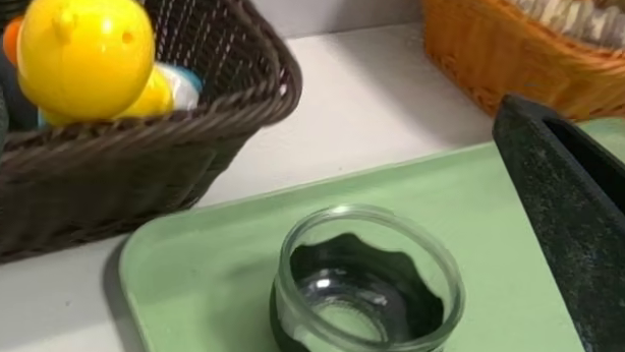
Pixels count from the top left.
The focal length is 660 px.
Input: The point at (47, 50) vs the point at (70, 257): is the first one farther from the camera?
Output: no
Input: The point at (535, 77) vs the point at (180, 318): is the first one farther from the camera?
Output: yes
Input: Give me the depth of the point at (148, 216).
Output: about 328 millimetres
